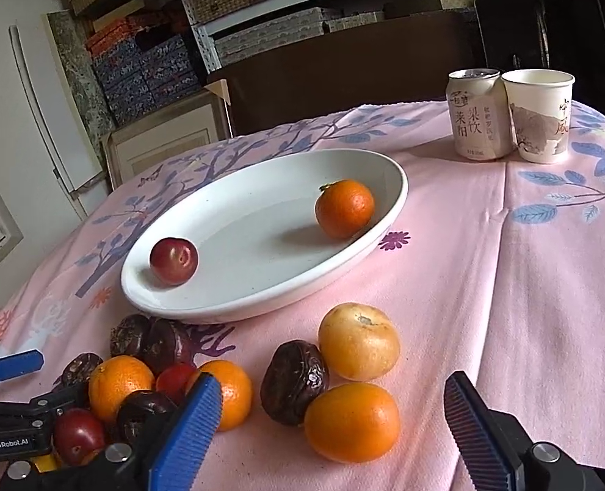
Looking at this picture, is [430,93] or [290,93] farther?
[290,93]

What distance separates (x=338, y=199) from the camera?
0.271m

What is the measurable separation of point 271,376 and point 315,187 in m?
0.248

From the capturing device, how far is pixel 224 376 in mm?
182

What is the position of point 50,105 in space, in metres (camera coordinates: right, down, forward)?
(-1.067, -0.613, 1.249)

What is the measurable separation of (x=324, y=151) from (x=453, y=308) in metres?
0.250

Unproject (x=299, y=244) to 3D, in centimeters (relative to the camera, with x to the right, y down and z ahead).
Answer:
(-0.3, -0.1, 30.7)

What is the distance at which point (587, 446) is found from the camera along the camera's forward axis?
10.7 cm

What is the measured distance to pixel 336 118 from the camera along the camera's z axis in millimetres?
612

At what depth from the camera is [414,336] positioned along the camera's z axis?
0.200 meters

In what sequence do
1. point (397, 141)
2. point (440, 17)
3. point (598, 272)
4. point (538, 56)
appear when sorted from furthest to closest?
point (440, 17)
point (538, 56)
point (397, 141)
point (598, 272)

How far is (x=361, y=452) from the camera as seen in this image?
135mm

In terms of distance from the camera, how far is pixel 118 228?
0.529 meters

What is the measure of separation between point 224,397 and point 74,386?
0.430 ft

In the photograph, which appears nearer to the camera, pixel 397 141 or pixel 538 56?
pixel 397 141

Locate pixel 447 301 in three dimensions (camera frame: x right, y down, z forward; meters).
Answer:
(0.086, 0.033, 0.211)

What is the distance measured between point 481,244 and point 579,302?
8.6 centimetres

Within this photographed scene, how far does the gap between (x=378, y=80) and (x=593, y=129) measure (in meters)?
0.867

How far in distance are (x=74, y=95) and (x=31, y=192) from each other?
47.5 centimetres

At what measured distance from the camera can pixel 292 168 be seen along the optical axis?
41.8cm

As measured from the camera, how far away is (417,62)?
1.023 m

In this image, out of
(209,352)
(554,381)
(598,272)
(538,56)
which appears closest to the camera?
(554,381)

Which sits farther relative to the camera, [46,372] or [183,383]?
[46,372]
